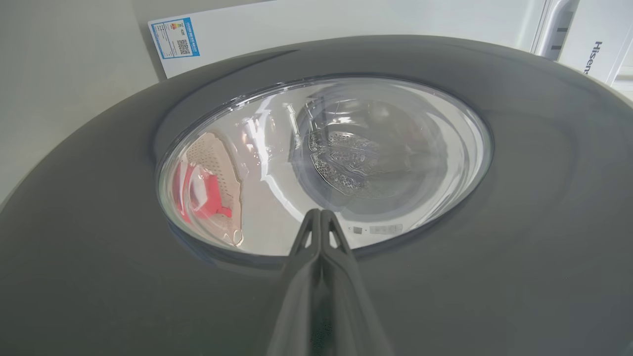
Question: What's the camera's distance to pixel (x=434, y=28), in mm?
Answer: 349

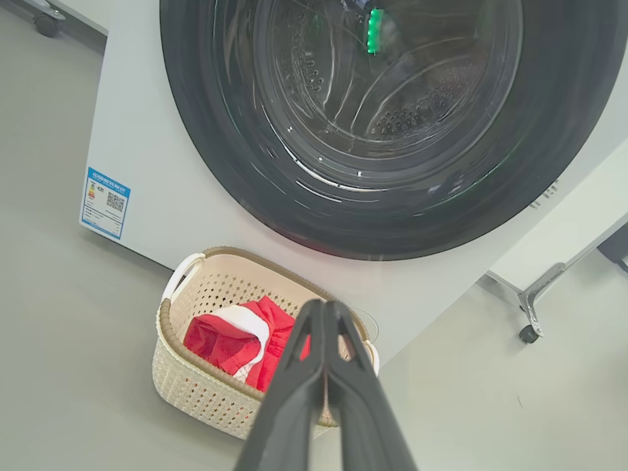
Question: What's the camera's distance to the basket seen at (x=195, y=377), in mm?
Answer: 413

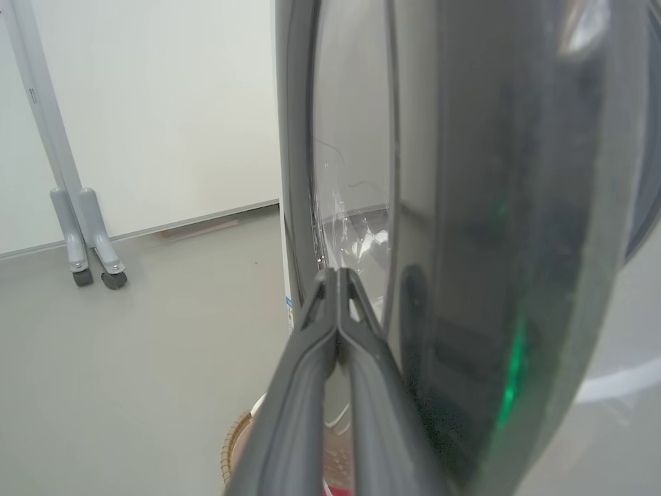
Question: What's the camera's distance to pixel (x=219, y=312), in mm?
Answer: 850

